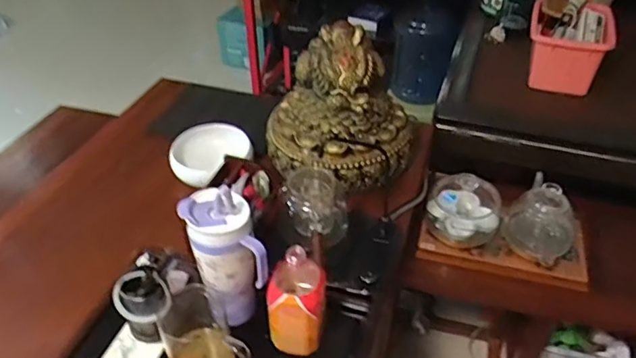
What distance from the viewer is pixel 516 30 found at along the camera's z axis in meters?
2.171

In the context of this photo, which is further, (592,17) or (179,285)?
(592,17)

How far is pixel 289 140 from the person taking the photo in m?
1.314

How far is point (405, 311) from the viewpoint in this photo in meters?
1.882

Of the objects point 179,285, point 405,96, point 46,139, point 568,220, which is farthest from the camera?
point 405,96

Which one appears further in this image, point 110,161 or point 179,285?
point 110,161

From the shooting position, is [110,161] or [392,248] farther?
[110,161]

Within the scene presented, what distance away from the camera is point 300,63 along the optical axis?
51.91 inches

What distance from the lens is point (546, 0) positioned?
6.095 feet

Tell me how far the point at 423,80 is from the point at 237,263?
194.2 cm

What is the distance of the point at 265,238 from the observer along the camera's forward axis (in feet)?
3.590

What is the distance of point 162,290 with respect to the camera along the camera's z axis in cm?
87.2

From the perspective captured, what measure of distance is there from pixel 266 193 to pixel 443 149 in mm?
730

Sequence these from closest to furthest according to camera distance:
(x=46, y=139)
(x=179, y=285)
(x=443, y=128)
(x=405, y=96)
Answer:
(x=179, y=285) → (x=443, y=128) → (x=46, y=139) → (x=405, y=96)

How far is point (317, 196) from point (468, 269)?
428mm

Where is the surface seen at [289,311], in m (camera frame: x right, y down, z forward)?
(-0.045, 0.206, 0.846)

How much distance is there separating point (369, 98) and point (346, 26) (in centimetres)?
17.7

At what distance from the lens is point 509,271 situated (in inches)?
49.30

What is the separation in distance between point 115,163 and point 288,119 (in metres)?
0.628

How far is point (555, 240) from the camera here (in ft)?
3.930

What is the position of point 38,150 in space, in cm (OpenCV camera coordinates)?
(-115.1, -11.8, 223.3)

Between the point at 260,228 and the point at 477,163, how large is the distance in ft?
2.710

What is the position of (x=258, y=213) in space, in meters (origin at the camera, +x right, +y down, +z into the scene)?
(-0.118, 0.069, 1.078)
